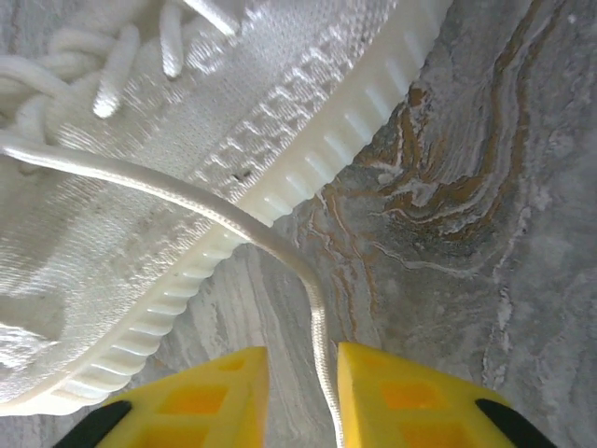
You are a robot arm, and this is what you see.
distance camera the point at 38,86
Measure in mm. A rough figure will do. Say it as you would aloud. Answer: seventy-eight millimetres
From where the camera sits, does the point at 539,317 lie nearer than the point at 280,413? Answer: yes
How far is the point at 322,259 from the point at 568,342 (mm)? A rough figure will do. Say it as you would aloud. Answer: seventy-two millimetres
